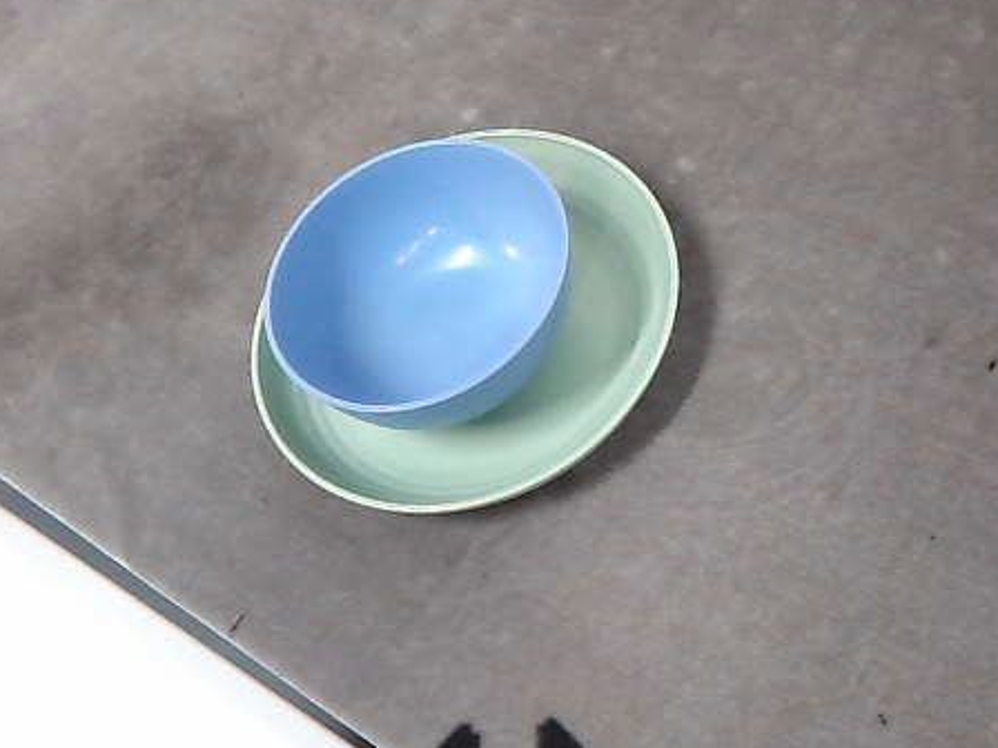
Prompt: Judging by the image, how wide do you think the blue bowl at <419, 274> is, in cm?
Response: approximately 12.1 centimeters

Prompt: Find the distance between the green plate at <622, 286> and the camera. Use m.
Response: approximately 0.443 meters

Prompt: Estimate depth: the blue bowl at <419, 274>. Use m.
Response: approximately 0.469 meters

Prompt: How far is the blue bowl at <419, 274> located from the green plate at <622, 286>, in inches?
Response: approximately 3.8 inches

